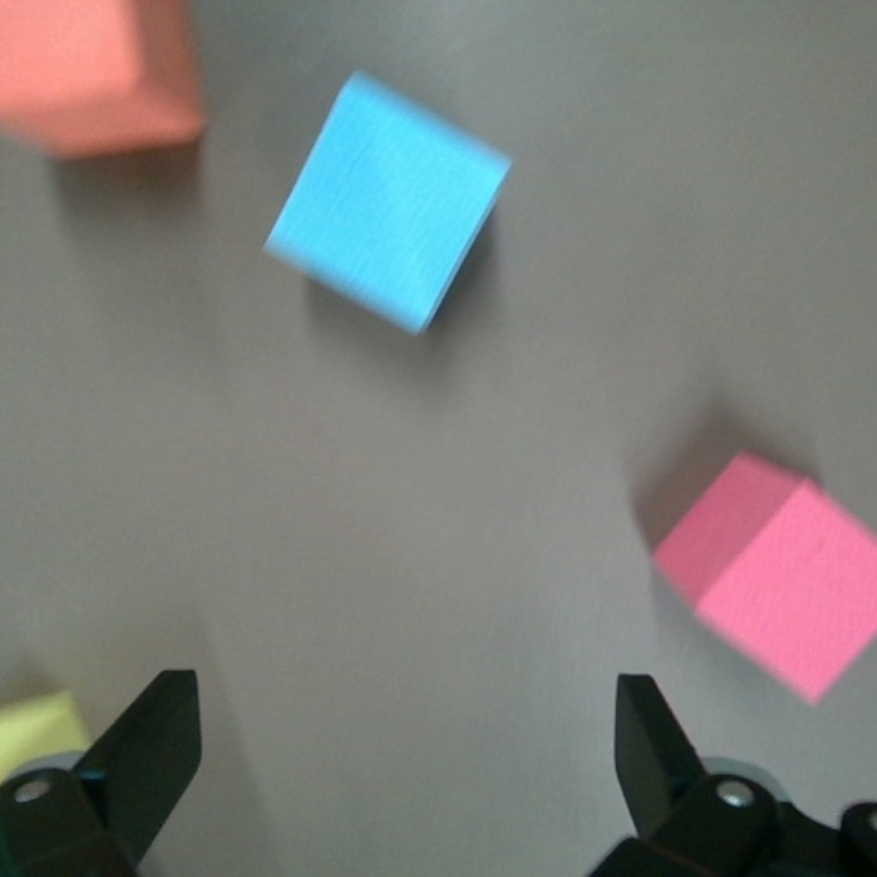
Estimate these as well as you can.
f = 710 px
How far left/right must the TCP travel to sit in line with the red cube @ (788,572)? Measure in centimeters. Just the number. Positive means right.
13.1
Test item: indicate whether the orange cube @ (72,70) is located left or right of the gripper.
left
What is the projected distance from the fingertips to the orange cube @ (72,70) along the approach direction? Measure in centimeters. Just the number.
8.2
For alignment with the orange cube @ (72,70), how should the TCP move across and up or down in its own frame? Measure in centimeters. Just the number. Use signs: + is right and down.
[-11.5, -17.9]
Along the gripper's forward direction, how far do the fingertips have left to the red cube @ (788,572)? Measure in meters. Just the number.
0.090
